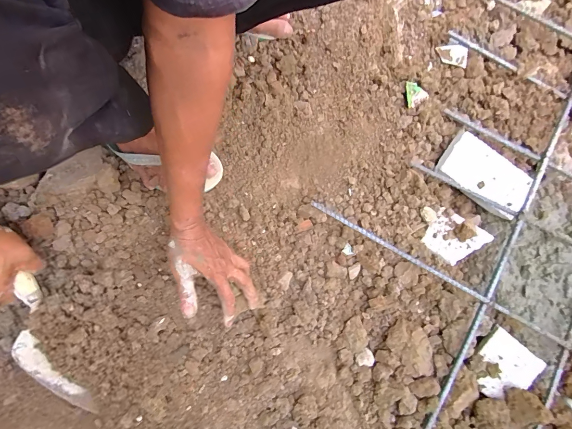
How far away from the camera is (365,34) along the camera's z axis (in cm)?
67.1

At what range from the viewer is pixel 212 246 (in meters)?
0.460

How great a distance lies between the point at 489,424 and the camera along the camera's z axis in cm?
58.9

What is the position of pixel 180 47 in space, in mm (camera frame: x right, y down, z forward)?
(-95, -150, 284)

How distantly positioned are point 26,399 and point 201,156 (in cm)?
41.7

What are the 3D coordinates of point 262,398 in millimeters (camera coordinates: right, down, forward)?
(-37, 284, 486)

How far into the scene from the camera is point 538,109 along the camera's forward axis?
712 mm

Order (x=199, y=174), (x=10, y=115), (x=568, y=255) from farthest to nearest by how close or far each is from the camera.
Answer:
1. (x=568, y=255)
2. (x=199, y=174)
3. (x=10, y=115)

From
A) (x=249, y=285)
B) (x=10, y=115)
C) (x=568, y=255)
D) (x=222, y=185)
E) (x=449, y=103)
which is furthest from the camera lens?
(x=449, y=103)

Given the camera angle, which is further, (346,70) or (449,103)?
(449,103)

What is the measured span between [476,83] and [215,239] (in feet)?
2.296

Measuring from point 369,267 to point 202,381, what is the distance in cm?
36.8

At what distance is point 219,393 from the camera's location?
0.466 metres

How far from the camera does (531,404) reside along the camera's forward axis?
574 millimetres

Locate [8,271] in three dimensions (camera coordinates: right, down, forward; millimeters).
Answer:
(-334, 68, 374)

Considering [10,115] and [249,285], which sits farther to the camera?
[249,285]

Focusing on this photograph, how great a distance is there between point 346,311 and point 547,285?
1.344 ft

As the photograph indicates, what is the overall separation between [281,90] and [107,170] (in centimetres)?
34.4

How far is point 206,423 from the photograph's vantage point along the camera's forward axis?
452mm

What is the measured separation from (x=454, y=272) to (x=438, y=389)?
0.751 feet

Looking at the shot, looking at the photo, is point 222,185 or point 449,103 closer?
point 222,185

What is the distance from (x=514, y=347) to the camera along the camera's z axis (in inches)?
24.75

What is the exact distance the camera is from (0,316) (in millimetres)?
429
